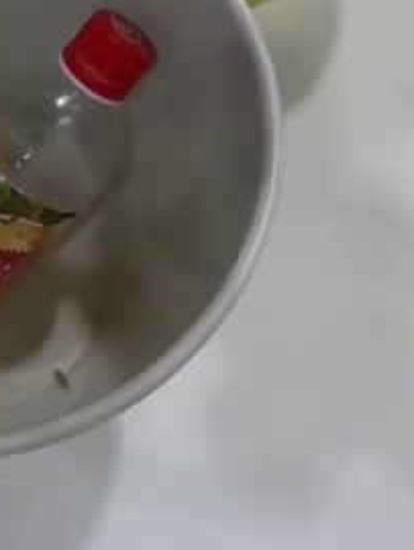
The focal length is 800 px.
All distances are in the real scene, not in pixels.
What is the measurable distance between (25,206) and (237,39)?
0.110m

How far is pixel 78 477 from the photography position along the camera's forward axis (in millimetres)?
440

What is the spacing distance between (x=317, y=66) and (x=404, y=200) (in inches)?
4.17

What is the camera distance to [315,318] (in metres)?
0.493

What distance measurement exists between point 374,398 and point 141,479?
146 mm

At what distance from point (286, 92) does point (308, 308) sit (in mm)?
143

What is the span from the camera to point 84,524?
1.431 ft

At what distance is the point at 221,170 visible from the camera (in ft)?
0.967

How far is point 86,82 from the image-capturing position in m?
0.302

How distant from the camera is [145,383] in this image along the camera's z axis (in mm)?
227

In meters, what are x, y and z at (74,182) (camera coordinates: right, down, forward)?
(-0.053, -0.037, 0.316)

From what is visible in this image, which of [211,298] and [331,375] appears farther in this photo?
[331,375]

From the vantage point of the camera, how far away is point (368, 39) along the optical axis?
547mm

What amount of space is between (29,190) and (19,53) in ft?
0.278

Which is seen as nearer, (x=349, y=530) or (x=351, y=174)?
(x=349, y=530)

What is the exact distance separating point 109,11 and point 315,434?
0.913ft

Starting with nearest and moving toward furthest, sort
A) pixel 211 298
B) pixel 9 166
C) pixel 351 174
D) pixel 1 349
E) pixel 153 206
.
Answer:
pixel 211 298
pixel 9 166
pixel 153 206
pixel 1 349
pixel 351 174

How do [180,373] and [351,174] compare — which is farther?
[351,174]

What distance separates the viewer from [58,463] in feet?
1.441

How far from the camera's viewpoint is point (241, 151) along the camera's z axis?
279 mm

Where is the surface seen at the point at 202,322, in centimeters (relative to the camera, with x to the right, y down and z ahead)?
(-0.2, 1.3, 23.7)

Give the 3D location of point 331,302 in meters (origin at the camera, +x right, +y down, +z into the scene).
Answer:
(0.074, 0.015, 0.498)

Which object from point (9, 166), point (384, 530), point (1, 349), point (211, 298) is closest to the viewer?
point (211, 298)
